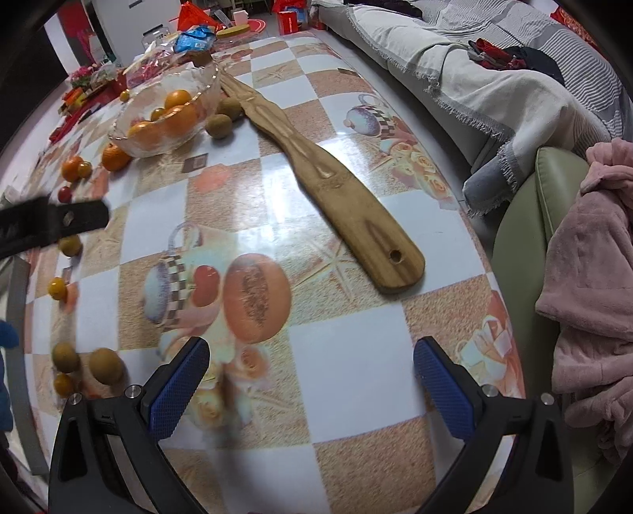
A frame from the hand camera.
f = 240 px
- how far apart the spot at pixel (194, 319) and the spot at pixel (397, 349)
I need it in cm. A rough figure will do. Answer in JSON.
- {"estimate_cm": 12}
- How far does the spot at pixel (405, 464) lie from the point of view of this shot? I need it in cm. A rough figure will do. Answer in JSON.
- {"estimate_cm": 9}
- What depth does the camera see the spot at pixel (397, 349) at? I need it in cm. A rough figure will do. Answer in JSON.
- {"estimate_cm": 12}
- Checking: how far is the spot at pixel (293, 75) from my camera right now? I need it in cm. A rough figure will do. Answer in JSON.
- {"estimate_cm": 22}
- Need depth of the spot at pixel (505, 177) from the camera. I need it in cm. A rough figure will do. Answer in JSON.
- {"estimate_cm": 45}
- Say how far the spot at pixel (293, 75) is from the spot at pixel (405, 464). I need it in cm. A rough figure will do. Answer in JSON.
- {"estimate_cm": 37}
